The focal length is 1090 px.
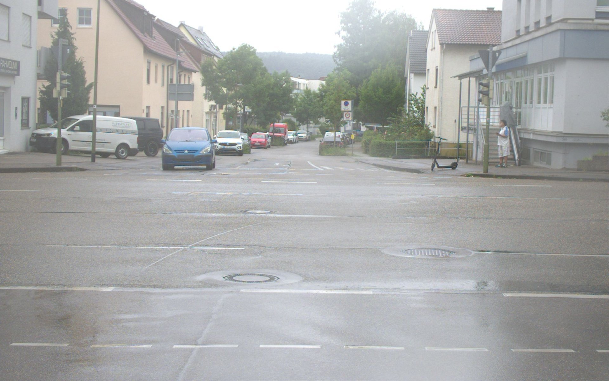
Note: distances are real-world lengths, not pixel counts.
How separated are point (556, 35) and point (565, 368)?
107 ft

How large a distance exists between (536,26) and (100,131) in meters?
18.9

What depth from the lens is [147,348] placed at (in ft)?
30.0

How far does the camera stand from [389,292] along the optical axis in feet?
41.3

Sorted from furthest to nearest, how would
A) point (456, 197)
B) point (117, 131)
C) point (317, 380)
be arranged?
point (117, 131) → point (456, 197) → point (317, 380)

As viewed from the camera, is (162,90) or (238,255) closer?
(238,255)

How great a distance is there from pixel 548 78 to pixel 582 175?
11094 mm

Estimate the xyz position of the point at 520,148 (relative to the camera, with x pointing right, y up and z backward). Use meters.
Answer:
(7.91, 1.39, -39.45)

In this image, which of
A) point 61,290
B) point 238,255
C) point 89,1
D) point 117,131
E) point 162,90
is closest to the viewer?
point 61,290

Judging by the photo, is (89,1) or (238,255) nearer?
(238,255)

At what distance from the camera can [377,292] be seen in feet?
40.8

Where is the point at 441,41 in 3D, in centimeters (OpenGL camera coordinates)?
(1013, 1052, -7939)

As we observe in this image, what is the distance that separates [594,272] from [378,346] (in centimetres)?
596

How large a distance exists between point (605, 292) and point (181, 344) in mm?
5778

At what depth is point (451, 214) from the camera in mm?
21062

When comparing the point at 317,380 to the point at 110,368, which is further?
the point at 110,368

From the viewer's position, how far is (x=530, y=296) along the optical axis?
12419mm

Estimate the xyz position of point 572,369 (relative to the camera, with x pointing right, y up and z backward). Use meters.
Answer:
(2.10, -1.40, -8.43)

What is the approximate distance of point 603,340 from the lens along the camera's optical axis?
31.9 feet

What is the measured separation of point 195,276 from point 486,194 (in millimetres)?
13125

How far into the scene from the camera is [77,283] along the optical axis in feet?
42.8

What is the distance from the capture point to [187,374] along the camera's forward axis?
822 centimetres

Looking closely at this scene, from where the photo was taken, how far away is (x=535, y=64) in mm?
43359
